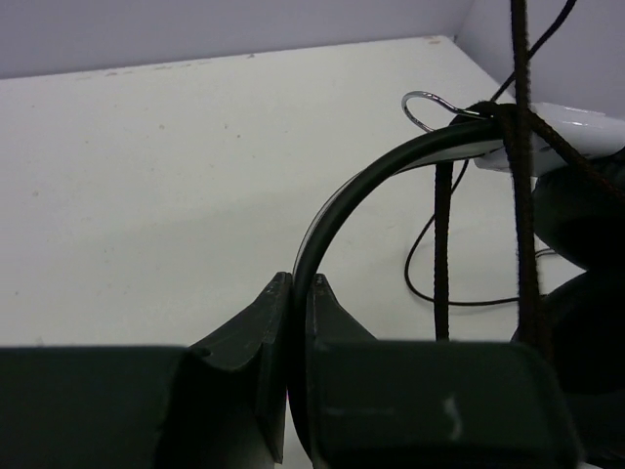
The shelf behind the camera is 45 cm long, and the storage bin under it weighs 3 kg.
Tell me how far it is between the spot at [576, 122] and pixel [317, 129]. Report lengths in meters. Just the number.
0.478
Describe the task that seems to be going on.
Picking up or moving headphones
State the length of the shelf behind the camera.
The shelf behind the camera is 45 cm long.
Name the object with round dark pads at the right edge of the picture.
A pair of headphones
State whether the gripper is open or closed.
Closed on a thin band
